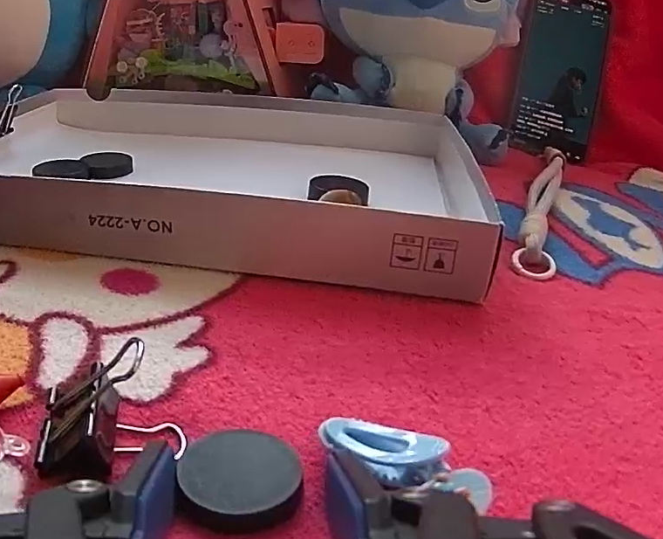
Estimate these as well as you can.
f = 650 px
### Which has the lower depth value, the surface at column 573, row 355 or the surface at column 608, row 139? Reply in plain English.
Going with the surface at column 573, row 355.

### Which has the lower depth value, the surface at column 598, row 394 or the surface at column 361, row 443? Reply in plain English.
Going with the surface at column 361, row 443.

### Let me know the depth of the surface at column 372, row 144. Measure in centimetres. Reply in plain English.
About 47.3 cm.

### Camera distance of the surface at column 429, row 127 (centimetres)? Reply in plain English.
About 46.6 cm from the camera.

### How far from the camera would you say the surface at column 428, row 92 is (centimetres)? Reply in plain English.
Roughly 48.9 cm from the viewpoint.

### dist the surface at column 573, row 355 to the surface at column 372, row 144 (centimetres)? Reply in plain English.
I get 26.9 cm.

